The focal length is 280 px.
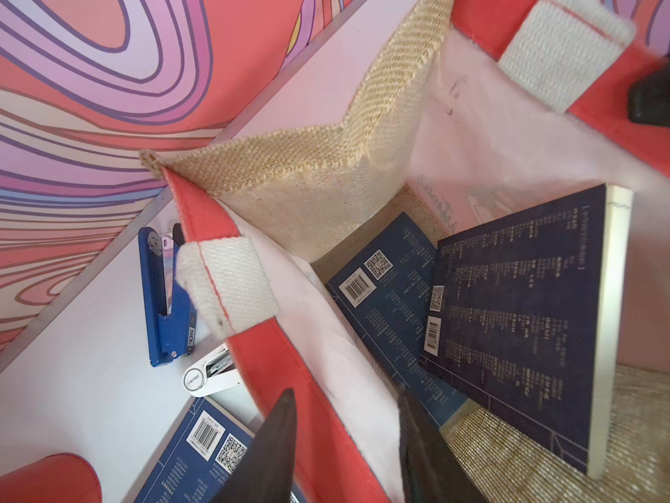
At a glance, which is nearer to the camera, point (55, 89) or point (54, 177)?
point (55, 89)

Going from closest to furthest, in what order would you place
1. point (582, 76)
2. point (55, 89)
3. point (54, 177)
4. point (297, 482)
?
point (297, 482), point (582, 76), point (55, 89), point (54, 177)

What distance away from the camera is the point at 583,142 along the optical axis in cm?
13.9

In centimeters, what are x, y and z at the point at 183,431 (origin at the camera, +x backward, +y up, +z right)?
(-30.3, -17.6, -15.8)

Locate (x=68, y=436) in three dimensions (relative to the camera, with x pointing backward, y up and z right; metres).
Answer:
(-0.326, -0.192, -0.296)

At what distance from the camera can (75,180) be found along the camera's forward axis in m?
0.326

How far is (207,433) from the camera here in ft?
0.971

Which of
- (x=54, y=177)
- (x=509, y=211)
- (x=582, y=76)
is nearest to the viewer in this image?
(x=582, y=76)

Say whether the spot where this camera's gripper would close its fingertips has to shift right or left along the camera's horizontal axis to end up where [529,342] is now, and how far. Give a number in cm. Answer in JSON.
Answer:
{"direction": "right", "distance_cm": 11.6}

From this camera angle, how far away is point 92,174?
1.098 ft

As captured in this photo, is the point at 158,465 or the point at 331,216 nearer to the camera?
the point at 331,216

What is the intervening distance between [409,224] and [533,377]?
8.28 inches

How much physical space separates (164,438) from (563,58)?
0.444 meters

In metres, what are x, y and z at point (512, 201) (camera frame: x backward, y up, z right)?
(-0.204, 0.035, 0.133)

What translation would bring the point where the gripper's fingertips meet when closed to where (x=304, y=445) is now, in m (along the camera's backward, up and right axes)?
(-0.014, -0.021, -0.015)

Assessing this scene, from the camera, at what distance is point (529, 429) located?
15.9 cm

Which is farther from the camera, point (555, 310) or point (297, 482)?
point (555, 310)

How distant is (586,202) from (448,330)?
15.5 cm

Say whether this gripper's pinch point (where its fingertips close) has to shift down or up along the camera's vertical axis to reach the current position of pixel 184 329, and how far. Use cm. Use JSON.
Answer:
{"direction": "down", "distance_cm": 3.2}

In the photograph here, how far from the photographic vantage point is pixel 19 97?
10.05 inches

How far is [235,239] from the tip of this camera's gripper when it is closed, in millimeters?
80

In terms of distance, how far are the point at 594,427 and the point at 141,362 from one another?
16.07 inches

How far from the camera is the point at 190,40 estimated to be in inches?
12.91

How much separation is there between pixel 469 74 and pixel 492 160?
60mm

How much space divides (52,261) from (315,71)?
1.376 feet

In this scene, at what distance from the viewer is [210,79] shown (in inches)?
14.73

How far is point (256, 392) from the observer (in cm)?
11.1
